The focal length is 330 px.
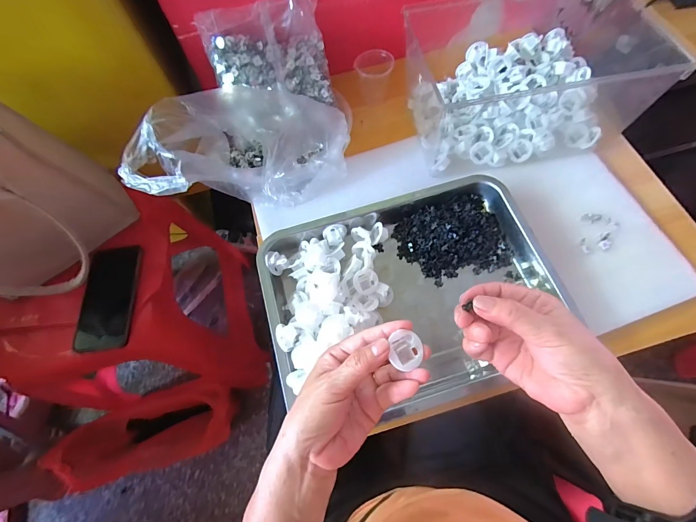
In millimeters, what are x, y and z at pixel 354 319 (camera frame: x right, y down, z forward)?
(8, 73, 408)

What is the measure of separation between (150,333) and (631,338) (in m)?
0.713

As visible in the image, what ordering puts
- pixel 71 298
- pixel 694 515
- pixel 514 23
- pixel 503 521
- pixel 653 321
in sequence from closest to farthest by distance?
pixel 694 515 → pixel 503 521 → pixel 653 321 → pixel 71 298 → pixel 514 23

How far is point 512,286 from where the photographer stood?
292 millimetres

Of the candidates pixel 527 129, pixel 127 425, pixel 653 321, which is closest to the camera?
pixel 653 321

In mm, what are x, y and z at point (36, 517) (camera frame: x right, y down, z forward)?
(-1067, 876, 1120)

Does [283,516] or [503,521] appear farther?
[503,521]

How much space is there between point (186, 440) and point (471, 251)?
954mm

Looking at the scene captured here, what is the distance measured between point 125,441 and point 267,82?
1.172 m

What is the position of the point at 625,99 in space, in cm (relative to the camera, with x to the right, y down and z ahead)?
(44.9, -26.2, 53.0)

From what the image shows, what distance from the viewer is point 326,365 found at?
0.992 ft

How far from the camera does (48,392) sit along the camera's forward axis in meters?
0.708

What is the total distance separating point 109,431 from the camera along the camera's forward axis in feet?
3.253

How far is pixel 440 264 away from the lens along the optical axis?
1.533 feet

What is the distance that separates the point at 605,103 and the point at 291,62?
53.4 centimetres

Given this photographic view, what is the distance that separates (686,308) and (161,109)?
2.369ft

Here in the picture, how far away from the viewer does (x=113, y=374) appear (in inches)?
39.85

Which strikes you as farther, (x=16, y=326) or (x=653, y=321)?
(x=16, y=326)

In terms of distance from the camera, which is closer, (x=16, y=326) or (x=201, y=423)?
(x=16, y=326)

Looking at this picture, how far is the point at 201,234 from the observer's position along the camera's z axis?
94.2cm

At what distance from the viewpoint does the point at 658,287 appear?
1.433ft

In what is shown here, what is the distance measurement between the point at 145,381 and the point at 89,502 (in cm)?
39.3

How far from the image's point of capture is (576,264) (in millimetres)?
449
